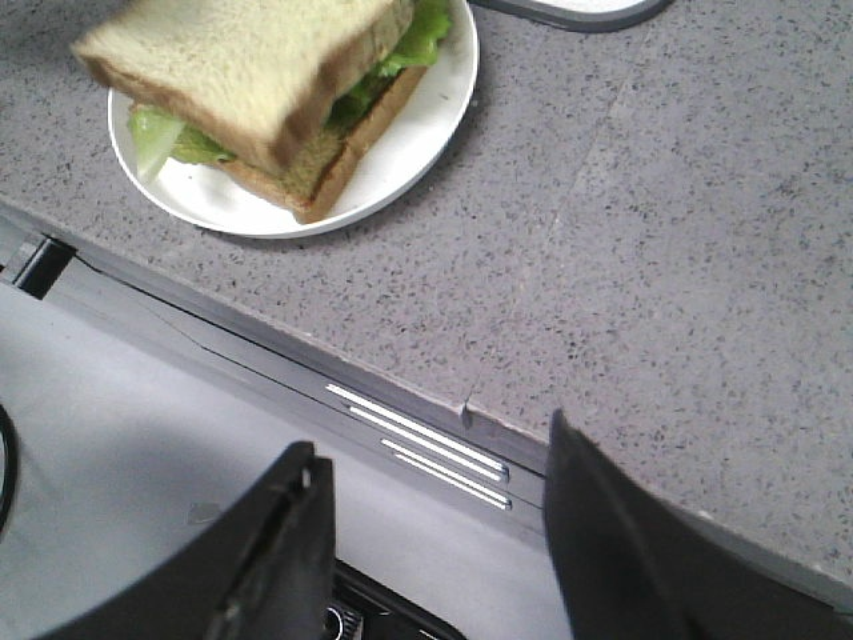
Prompt: Do you know how far the fingertips are from the thick bread slice at pixel (253, 72)?
[a] 19.9 cm
[b] 12.1 cm
[c] 4.5 cm
[d] 7.3 cm
Response: a

